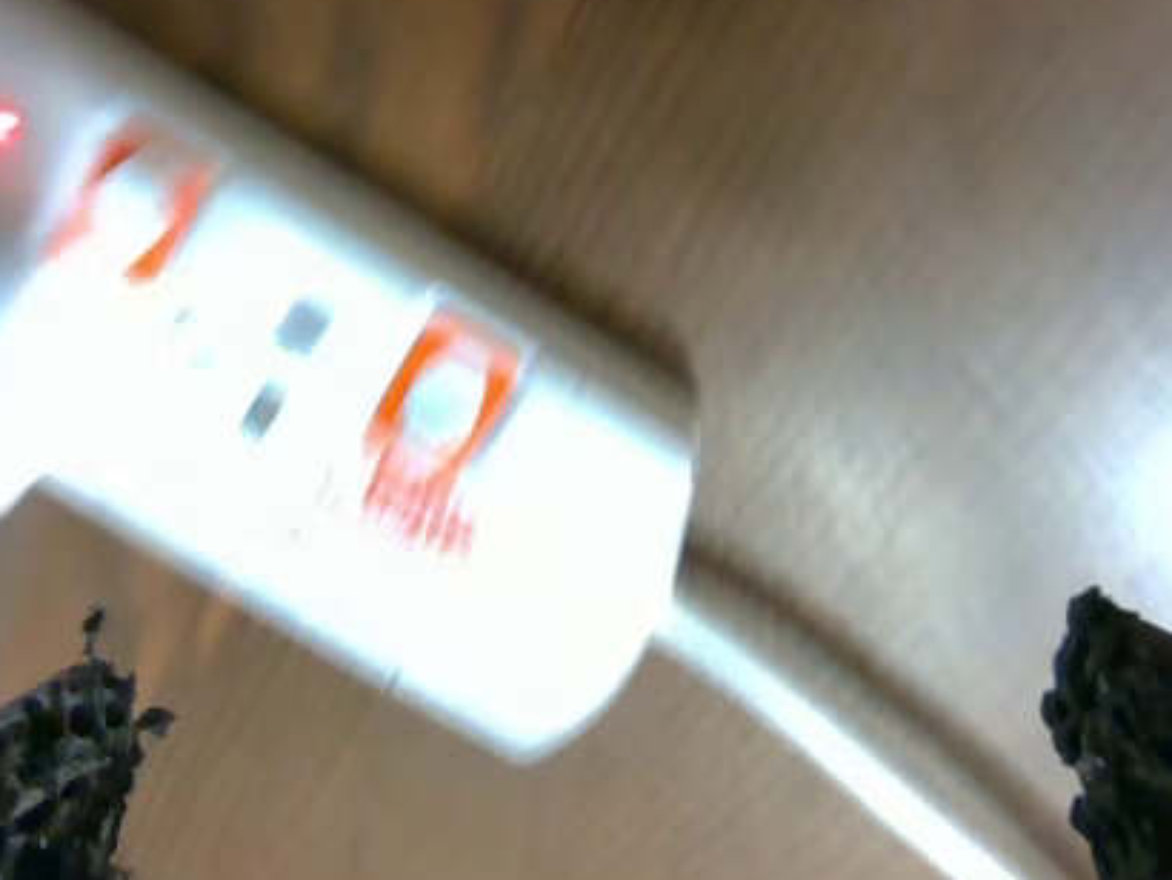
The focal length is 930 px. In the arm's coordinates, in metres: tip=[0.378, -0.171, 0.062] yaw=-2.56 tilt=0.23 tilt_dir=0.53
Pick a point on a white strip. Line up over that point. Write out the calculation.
White strip: pixel (693, 638)
Spot straight below the gripper: (625, 496)
Gap right in the image ≈ 0.010 m
Gap up in the image ≈ -0.036 m
Image right, in the arm's axes = (cos(yaw), sin(yaw)) = (cos(-2.56), sin(-2.56)) = (-0.836, -0.549)
Image up, in the arm's axes = (-sin(yaw), cos(yaw)) = (0.549, -0.836)
Move = gap right × image right + gap up × image up = 0.010 × (-0.836, -0.549) + (-0.036) × (0.549, -0.836) = (-0.028, 0.025) m
Target = tip + move = (0.378, -0.171) + (-0.028, 0.025) = (0.350, -0.146) m
Length of the move = √((-0.028)² + 0.025²) = 0.038 m
Lined up already (within 0.02 m)? 0.038 ≥ 0.02, so no
